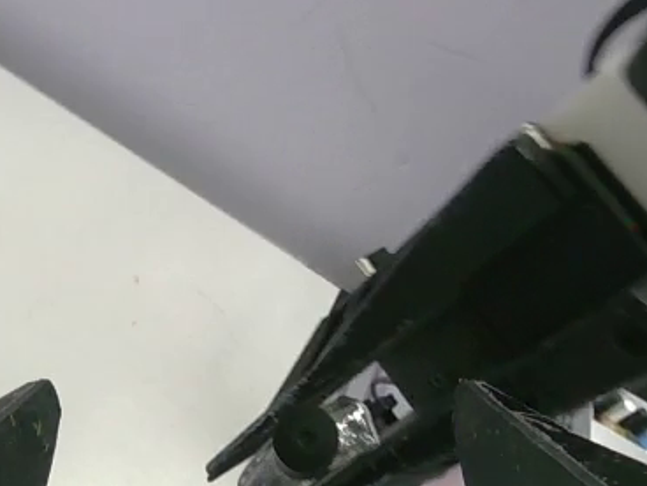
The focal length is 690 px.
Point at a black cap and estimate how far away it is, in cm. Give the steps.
Position in the image: (306, 442)
Opposite edges: (288, 414), (326, 469)
Size in the image = √((326 - 288)² + (469 - 414)²) = 67 px
True size ≈ 1.5 cm
Depth = focal length · true size / size in the image = 690 · 1.5 / 67 = 15.4 cm
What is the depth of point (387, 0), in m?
0.695
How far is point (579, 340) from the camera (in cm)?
17.3
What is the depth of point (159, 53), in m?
0.829
